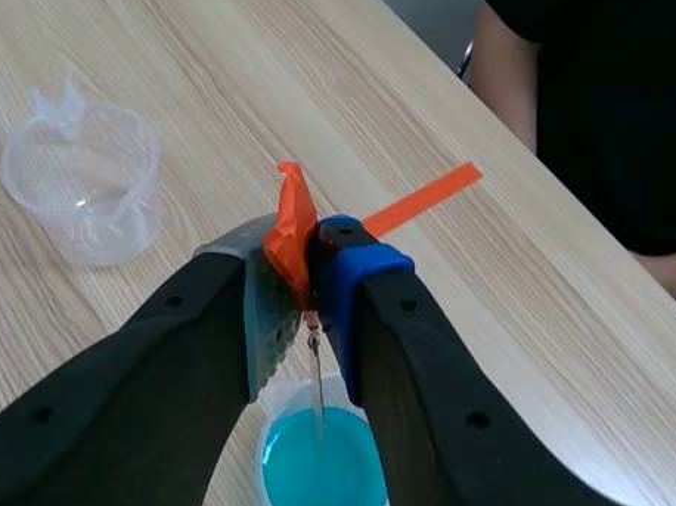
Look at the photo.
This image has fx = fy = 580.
Q1. Let me know the depth of the point at <21, 415>.
A: 1.2 inches
B: 0.6 inches
C: 2.6 inches
A1. C: 2.6 inches

Q2. Work out how far the point at <28, 199> is from the camera's viewpoint.
A: 47.4 inches
B: 15.3 inches
C: 26.9 inches
D: 83.5 inches
A2. B: 15.3 inches

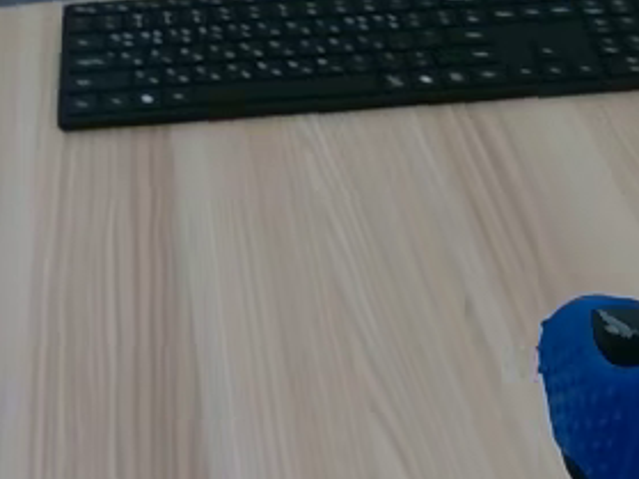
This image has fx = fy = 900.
Q3. Let me know the depth of the keyboard @ <395, 40>.
A: 85.6 inches
B: 23.2 inches
C: 44.5 inches
A3. B: 23.2 inches

Q4. Work out how far the point at <523, 10> is from the camera's viewpoint.
A: 24.0 inches
B: 16.1 inches
A4. A: 24.0 inches

